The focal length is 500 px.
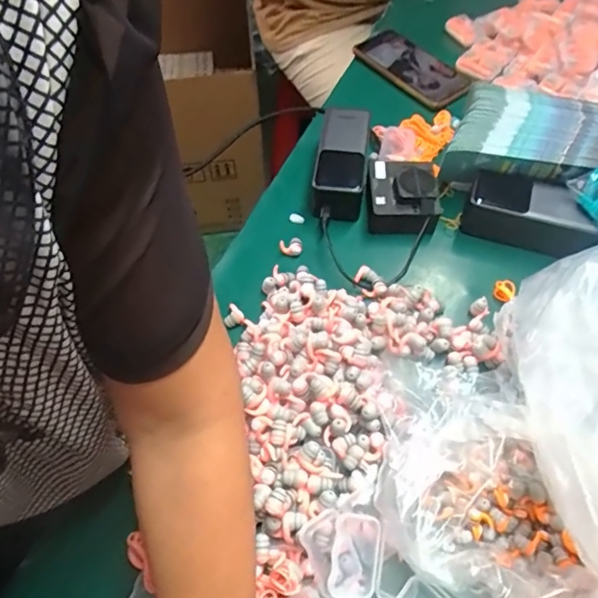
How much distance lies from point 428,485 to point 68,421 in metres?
0.238

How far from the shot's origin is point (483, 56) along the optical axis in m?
0.667

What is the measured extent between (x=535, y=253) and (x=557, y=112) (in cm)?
14.6

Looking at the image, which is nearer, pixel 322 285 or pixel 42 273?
pixel 42 273

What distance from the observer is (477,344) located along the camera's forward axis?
1.510 ft

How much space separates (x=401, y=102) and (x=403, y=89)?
0.063 ft

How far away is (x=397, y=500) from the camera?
1.139ft

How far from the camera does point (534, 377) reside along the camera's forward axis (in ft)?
1.116

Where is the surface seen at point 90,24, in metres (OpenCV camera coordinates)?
(-0.071, -0.093, 0.171)

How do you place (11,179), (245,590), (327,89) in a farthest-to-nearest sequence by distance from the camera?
(327,89) > (245,590) > (11,179)

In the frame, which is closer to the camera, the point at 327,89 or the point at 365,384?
the point at 365,384

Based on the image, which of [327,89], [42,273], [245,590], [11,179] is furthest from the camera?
[327,89]

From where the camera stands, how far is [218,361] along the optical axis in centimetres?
28.9

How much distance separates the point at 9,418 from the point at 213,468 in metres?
0.112

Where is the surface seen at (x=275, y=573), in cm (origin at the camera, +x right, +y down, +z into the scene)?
(-1.7, 19.6, 36.0)

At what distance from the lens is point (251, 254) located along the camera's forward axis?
1.721ft

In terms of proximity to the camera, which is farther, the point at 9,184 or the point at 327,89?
the point at 327,89

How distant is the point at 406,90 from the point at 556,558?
0.547m

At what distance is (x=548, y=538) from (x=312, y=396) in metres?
0.199

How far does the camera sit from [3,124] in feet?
0.564

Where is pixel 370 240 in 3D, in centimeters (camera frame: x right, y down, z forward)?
(7.8, -6.4, 55.0)

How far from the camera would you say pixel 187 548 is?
11.22 inches

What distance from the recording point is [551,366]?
0.339 metres
